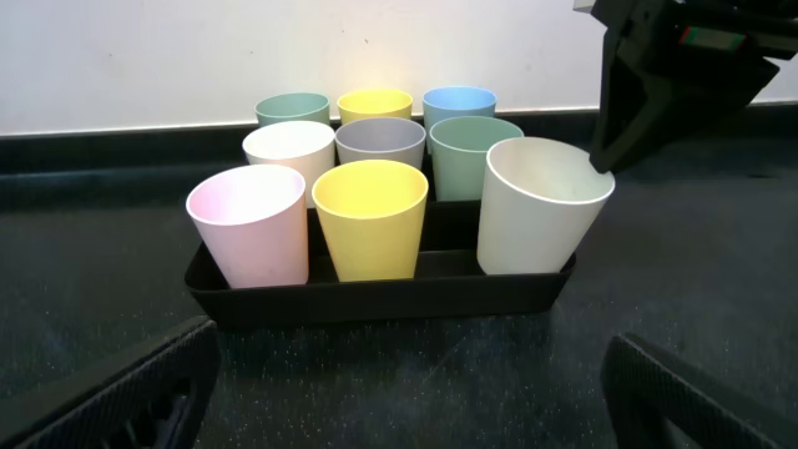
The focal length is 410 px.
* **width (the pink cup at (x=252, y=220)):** 67 millimeters
